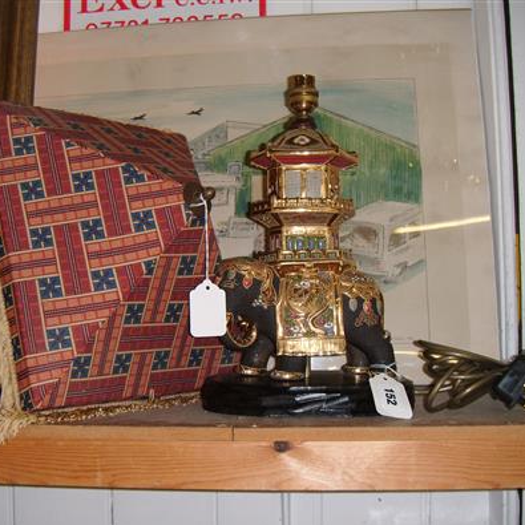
[request] Estimate depth: the elephant table lamp @ <301, 285>.
[reply] 0.887 m
[request] I'm curious how wide the white paper price tag @ <208, 310> is.
[reply] 0.032 m
[request] Held next to each other, which is bigger, the gilt elephant figure @ <302, 318> or the framed picture @ <362, 110>?
[reply] the framed picture
[request] Determine the length of the white paper price tag @ <208, 310>.
[reply] 0.052 m
